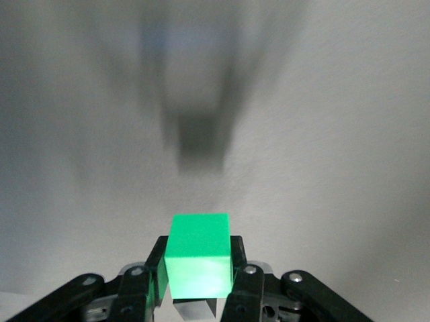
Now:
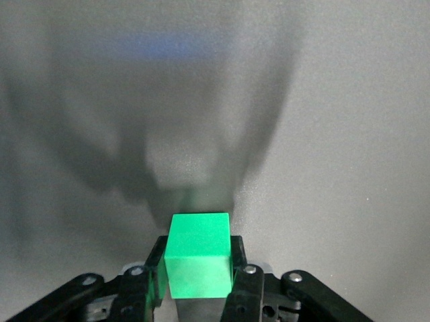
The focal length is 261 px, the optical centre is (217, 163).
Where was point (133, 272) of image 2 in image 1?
on the gripper
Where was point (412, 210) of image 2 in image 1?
[338, 252]
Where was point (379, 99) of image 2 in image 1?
[301, 189]
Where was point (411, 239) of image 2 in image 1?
[342, 270]
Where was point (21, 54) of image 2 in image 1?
[80, 164]
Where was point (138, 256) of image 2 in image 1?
hidden
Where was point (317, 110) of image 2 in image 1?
[258, 194]
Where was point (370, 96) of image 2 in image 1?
[294, 188]
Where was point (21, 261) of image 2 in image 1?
[80, 262]
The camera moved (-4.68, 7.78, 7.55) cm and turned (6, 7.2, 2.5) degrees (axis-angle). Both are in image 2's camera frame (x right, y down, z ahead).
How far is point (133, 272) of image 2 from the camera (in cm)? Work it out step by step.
Same point in image 1: it moves with the camera, so can't triangulate
Depth by eye ≈ 11.7 cm
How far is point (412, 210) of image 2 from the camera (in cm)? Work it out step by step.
Same point in image 1: (338, 252)
Lens distortion: small
Without the rotation = (338, 252) rotated by (-6, -7.2, -2.5) degrees = (308, 274)
Parallax in x = 308 - 412 = -104 px
Pixels from centre = 308 - 217 = 91 px
Depth = (focal length × move right - pixels from centre × move ahead) / parallax = (261 × (-4.68) - 91 × 7.55) / (-104) = (-1221.48 - 687.05) / (-104) = -1908.53 / (-104) = 18.4 cm
